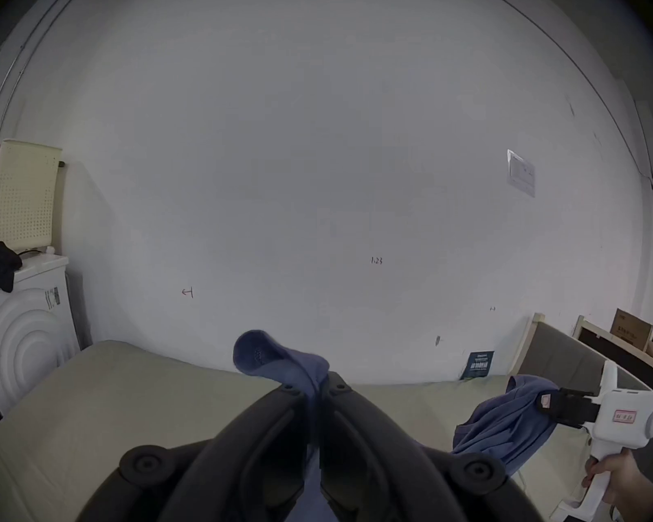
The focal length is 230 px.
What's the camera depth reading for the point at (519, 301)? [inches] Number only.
34.1
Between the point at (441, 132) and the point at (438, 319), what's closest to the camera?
point at (441, 132)
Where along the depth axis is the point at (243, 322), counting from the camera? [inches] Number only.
29.6
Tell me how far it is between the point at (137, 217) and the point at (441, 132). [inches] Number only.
45.7
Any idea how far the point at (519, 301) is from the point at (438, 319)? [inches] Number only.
19.9
